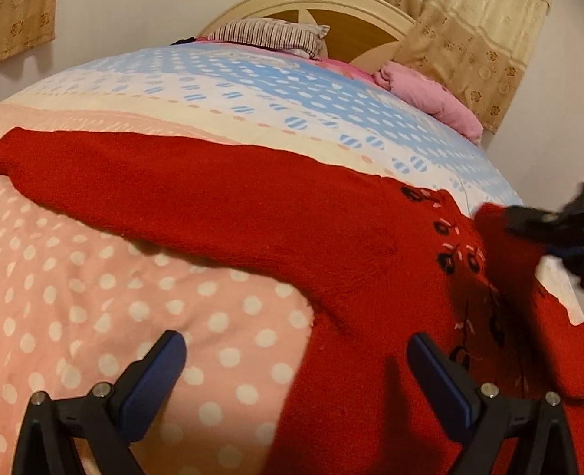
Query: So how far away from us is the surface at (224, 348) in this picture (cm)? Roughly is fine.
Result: 11 centimeters
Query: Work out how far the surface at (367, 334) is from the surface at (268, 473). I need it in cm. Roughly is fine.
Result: 9 centimeters
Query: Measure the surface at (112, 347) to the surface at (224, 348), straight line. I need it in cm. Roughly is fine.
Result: 5 centimeters
